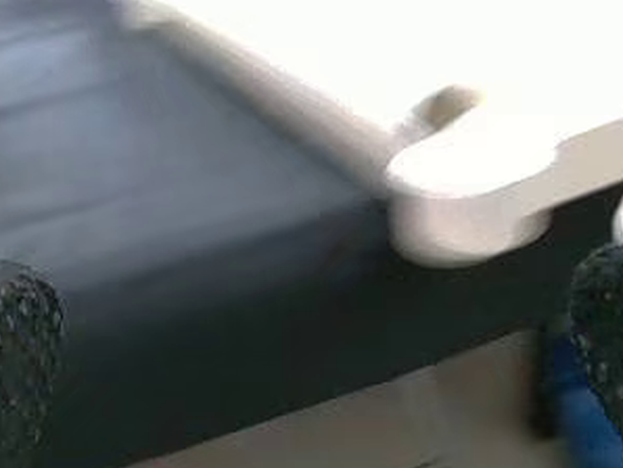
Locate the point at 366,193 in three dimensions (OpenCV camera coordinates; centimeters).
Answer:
(2.4, -1.8, 37.8)

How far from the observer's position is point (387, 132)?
389mm

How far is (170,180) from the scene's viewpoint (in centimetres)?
41.1

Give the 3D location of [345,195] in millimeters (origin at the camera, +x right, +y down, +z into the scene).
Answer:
(15, -17, 377)

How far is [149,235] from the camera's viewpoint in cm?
36.9

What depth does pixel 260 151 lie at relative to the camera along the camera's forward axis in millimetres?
425

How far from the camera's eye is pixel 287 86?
1.526 ft

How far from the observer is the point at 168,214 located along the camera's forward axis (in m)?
0.382

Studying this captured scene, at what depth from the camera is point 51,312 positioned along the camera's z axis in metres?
0.098

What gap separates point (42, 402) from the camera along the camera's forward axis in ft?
0.311

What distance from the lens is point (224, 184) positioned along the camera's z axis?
1.307 ft

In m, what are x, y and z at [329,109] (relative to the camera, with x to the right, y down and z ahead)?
(0.009, -0.062, 0.428)
